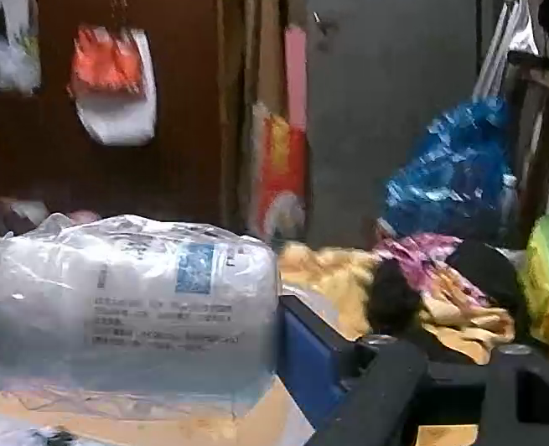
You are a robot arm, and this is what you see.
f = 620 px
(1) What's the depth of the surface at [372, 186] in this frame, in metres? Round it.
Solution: 2.74
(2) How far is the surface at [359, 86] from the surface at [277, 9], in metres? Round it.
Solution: 0.49
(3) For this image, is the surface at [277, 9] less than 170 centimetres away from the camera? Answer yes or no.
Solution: no
